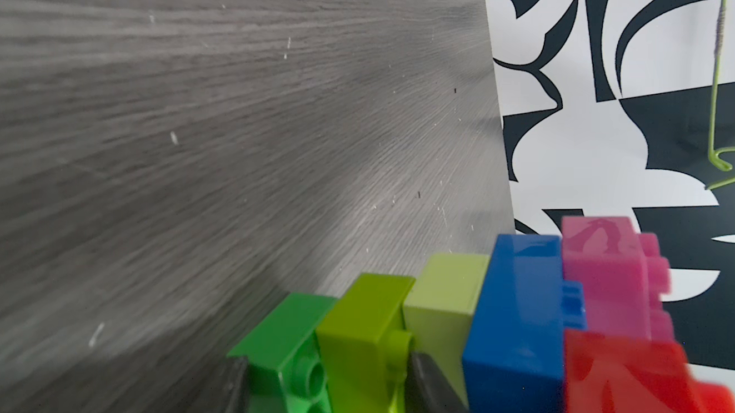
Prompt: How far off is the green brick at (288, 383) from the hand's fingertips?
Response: 2.0 cm

